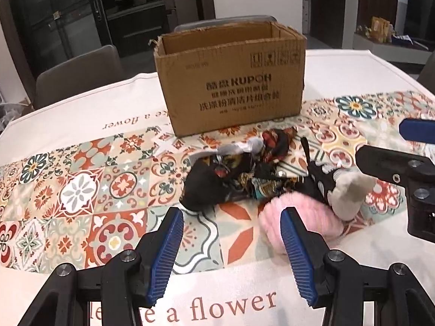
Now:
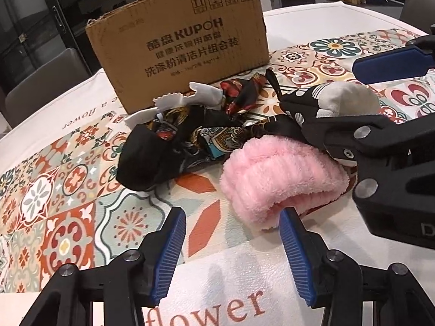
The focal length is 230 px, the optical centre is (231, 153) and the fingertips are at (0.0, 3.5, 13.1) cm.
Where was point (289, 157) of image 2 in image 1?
[309, 210]
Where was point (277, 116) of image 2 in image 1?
[304, 177]
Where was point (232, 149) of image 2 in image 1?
[271, 196]
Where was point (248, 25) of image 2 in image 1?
[290, 83]
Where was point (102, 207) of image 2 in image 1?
[154, 216]
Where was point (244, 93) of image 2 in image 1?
[280, 146]
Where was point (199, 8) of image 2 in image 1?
[255, 63]
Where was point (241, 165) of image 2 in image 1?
[277, 210]
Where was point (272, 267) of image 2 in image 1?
[286, 278]
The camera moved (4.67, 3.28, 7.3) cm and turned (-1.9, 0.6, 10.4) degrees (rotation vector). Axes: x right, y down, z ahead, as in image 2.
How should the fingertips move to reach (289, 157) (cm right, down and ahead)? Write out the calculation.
In image 1: (309, 210)
Lens distortion: too large to triangulate
Depth by eye ≈ 14.4 cm
Right of the camera = (x - centre x) * depth / focal length = (289 - 231) * 14.4 / 230 = 3.6 cm
Down from the camera = (y - centre y) * depth / focal length = (157 - 153) * 14.4 / 230 = 0.3 cm
From the fingertips = (right, down, depth) - fingertips = (3.6, 0.3, 14.4) - (0.0, 3.5, 13.1) = (3.6, -3.2, 1.3) cm
Is that point where the fingertips would close? no
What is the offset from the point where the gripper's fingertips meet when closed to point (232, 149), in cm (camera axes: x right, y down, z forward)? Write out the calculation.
In image 1: (271, 196)
Lens distortion: small
Without the rotation = (271, 196) rotated by (1.9, -0.6, -10.4) degrees = (275, 180)
Shift in x = 275 - 232 = 43 px
Pixels from centre = 275 - 231 = 44 px
Depth = (focal length * move right - pixels from centre * move ahead) / shift = (230 * 4.67 - 44 * 7.3) / 43 = (1074.1 - 321.2) / 43 = 752.9 / 43 = 17.5 cm
Right of the camera = (x - centre x) * depth / focal length = (232 - 231) * 17.5 / 230 = 0.1 cm
Down from the camera = (y - centre y) * depth / focal length = (149 - 153) * 17.5 / 230 = -0.3 cm
From the fingertips = (right, down, depth) - fingertips = (0.1, -0.3, 17.5) - (0.0, 3.5, 13.1) = (0.1, -3.8, 4.4) cm
Is that point where the fingertips would close? no
